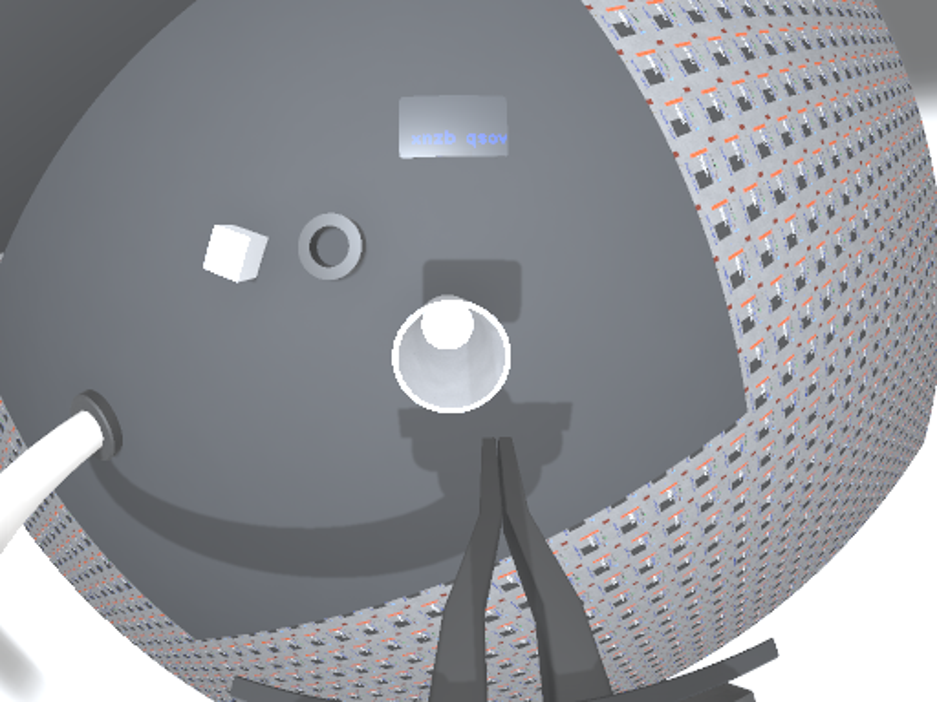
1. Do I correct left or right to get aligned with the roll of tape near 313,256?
left
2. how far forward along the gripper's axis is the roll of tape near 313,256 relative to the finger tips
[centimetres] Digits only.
17.9
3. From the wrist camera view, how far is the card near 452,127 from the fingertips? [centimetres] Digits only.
25.1
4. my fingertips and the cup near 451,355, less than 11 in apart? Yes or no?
yes
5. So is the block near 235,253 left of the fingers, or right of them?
left
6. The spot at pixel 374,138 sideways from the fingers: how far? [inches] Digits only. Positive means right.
-3.2
